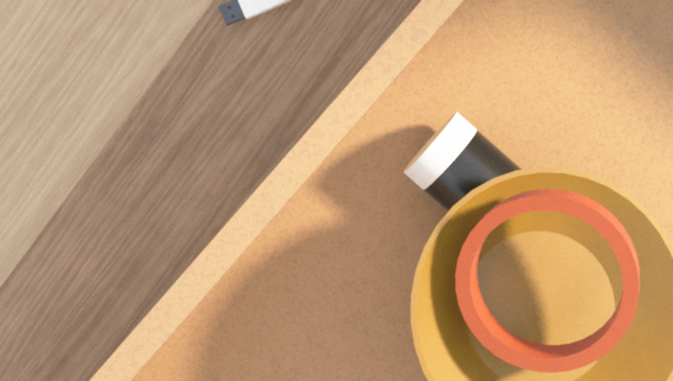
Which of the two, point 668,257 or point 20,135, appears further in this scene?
point 20,135

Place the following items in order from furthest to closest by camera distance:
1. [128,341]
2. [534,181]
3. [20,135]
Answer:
1. [20,135]
2. [534,181]
3. [128,341]

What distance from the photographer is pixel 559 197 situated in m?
0.535

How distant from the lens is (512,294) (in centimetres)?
58.5

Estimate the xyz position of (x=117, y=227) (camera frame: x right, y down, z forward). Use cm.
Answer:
(-13.1, 2.2, 64.3)

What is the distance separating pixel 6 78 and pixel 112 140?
97.3cm

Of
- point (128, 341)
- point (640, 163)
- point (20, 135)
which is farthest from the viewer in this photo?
point (20, 135)

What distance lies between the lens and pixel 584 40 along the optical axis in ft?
2.085

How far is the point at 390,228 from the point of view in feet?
2.099

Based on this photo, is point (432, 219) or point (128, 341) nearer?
point (128, 341)

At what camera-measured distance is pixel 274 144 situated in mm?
641

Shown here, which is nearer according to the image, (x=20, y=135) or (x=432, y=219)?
(x=432, y=219)

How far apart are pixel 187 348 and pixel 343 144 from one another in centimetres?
15.2

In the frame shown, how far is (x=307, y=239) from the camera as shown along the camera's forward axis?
640 millimetres

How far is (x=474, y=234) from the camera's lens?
0.549m

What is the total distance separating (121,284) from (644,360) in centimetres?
30.3

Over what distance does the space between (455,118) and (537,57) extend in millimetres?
74

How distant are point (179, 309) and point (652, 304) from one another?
264mm

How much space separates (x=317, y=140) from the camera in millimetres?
471

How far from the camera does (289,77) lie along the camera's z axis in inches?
25.18

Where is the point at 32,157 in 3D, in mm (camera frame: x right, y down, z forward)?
(-436, -47, 1549)

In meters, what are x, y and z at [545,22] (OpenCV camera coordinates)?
(0.123, -0.099, 0.635)

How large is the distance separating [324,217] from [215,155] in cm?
7.5
